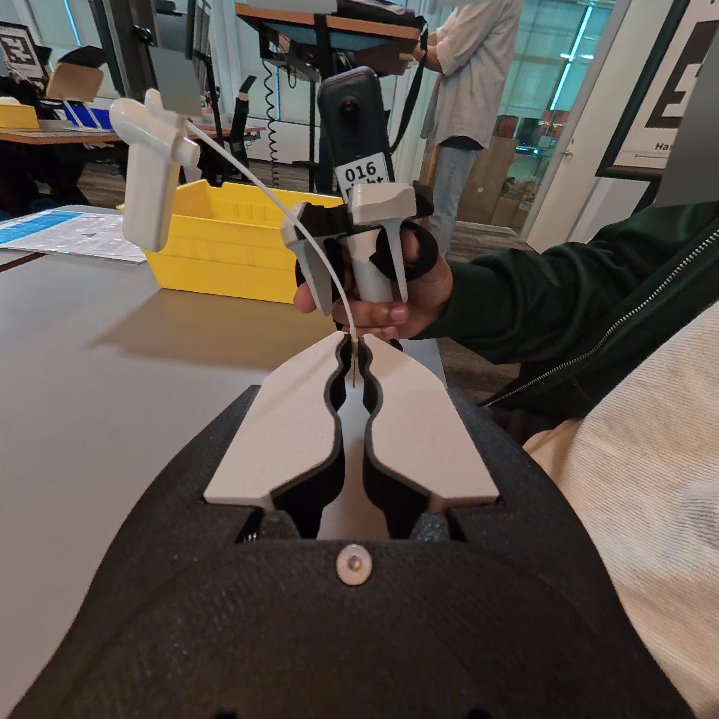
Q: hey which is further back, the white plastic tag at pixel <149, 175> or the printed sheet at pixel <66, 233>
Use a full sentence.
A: Comparing the printed sheet at pixel <66, 233> and the white plastic tag at pixel <149, 175>, the more distant object is the printed sheet.
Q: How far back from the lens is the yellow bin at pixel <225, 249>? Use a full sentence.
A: In camera coordinates, the yellow bin at pixel <225, 249> has a depth of 36.0 centimetres.
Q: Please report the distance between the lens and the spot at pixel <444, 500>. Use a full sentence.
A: The photo places the spot at pixel <444, 500> at a depth of 6.4 centimetres.
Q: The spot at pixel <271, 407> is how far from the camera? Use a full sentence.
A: The z-distance from the camera to the spot at pixel <271, 407> is 8.7 centimetres.
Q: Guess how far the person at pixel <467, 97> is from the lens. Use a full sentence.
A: The distance from the camera to the person at pixel <467, 97> is 152.2 centimetres.
